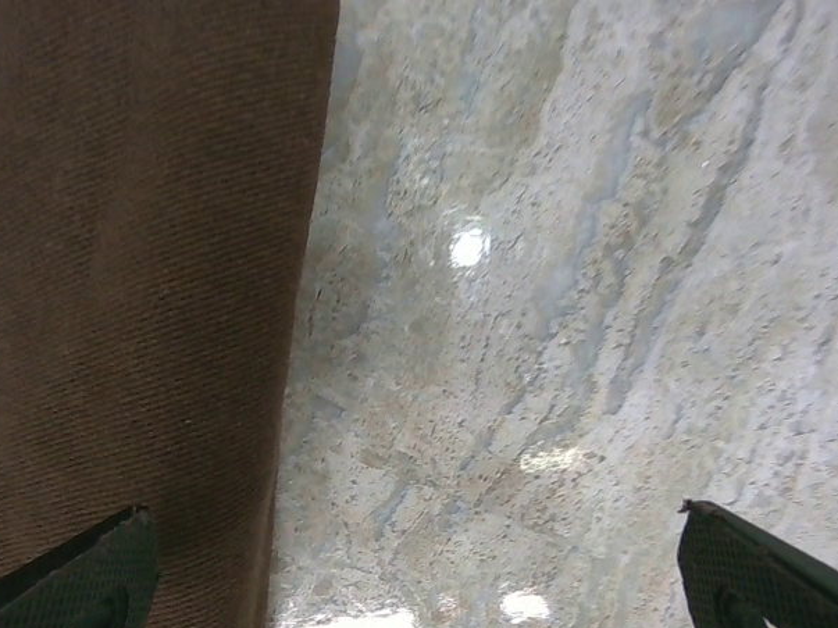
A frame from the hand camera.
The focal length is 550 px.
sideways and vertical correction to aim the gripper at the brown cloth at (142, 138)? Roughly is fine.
left by 5 cm, up by 6 cm
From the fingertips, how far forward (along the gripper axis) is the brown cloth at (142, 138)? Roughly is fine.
approximately 3 cm
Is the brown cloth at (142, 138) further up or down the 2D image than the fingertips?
up
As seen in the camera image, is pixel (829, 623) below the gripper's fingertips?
yes
